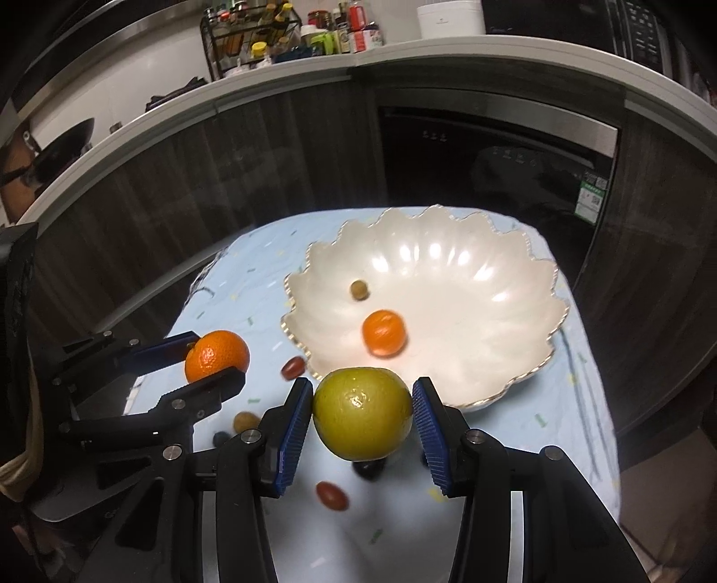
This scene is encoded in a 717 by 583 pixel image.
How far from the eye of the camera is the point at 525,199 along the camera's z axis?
1.359ft

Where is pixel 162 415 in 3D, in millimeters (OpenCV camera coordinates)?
(-84, 44, 86)

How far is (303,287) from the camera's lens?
11.46 inches

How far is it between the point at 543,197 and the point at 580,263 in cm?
13.4

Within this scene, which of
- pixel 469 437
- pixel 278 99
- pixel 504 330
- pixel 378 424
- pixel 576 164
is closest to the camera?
pixel 469 437

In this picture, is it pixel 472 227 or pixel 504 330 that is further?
pixel 472 227

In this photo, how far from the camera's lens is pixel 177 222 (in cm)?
52.1

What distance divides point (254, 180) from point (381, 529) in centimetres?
70.4

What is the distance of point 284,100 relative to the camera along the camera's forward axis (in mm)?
491

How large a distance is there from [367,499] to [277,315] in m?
0.243

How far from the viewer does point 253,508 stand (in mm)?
47

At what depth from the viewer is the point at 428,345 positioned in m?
0.272

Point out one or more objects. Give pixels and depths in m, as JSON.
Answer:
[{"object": "green-yellow citrus fruit", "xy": [362, 413], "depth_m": 0.098}, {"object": "small brownish fruit", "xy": [360, 290], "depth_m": 0.324}, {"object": "white scalloped bowl", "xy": [493, 314], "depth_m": 0.280}]

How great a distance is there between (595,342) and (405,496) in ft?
1.602

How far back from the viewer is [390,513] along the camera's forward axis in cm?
17.0

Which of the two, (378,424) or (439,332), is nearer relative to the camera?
(378,424)

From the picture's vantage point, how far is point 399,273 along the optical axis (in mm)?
356

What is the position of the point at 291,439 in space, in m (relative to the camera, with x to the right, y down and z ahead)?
(-0.023, 0.042, 0.079)
